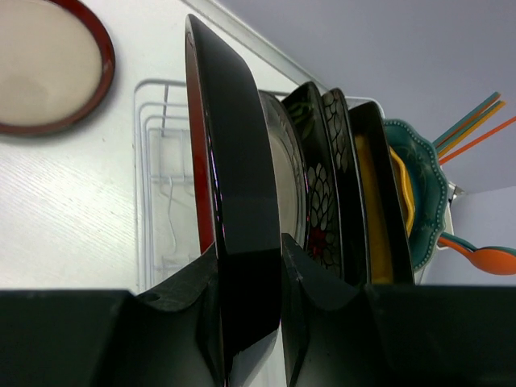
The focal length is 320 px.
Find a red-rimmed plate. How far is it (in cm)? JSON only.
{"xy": [56, 46], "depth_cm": 38.8}
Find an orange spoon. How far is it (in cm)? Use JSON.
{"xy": [493, 260], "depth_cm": 32.5}
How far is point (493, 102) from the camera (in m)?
0.34
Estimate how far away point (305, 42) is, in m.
0.48
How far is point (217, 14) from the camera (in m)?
0.48
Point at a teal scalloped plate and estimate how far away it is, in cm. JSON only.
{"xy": [416, 151], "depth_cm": 32.2}
